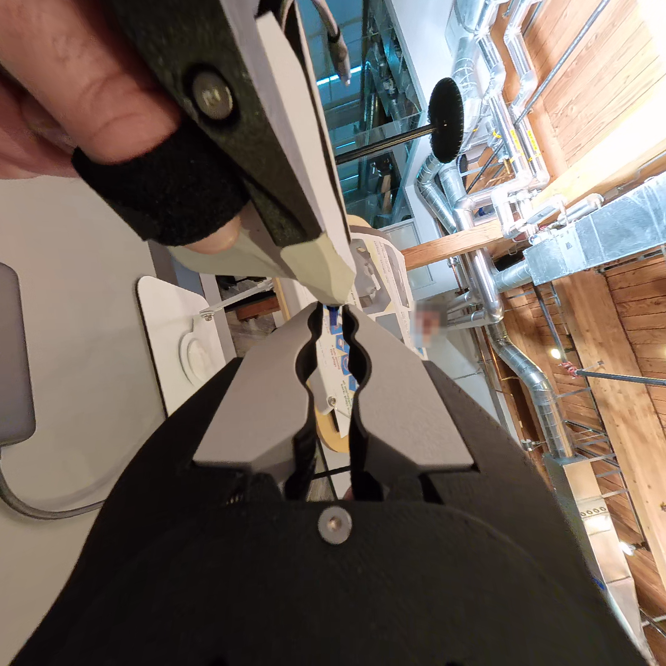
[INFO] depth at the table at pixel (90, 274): 0.3 metres
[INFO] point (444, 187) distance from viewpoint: 3.4 metres
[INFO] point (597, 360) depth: 2.6 metres
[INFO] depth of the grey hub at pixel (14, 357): 0.2 metres
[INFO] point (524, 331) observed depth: 3.8 metres
